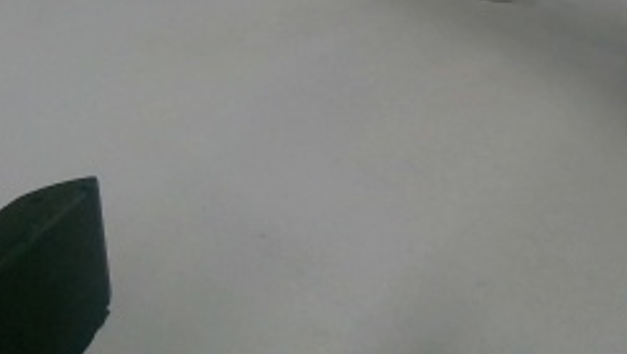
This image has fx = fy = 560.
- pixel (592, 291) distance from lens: 20.7 cm
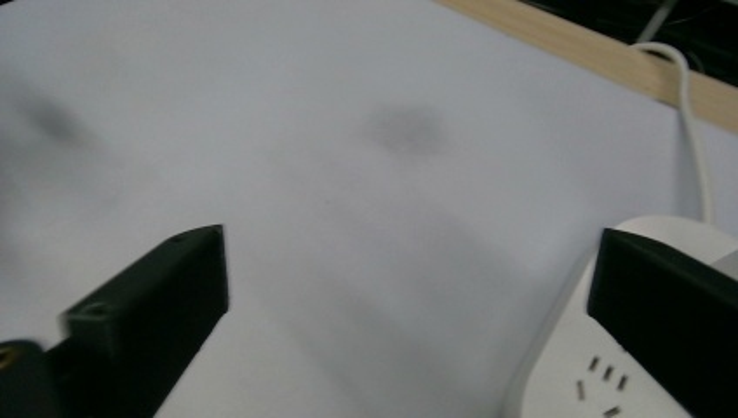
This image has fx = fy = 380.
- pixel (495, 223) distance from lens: 24.4 cm
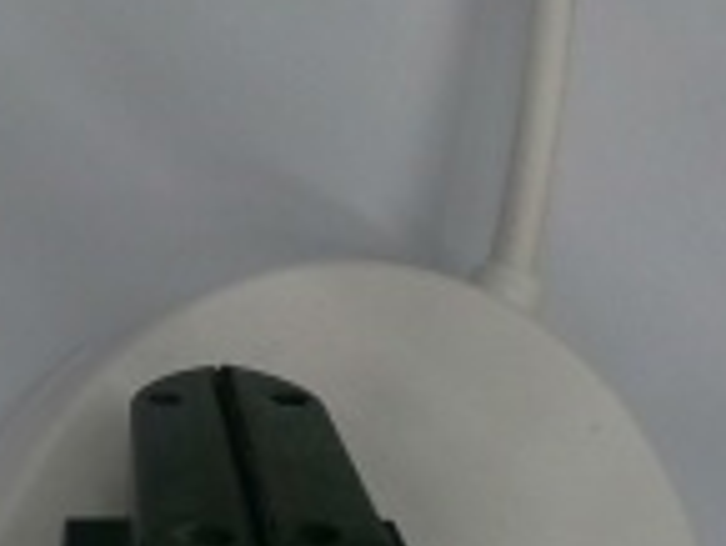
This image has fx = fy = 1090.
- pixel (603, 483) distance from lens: 14.3 cm
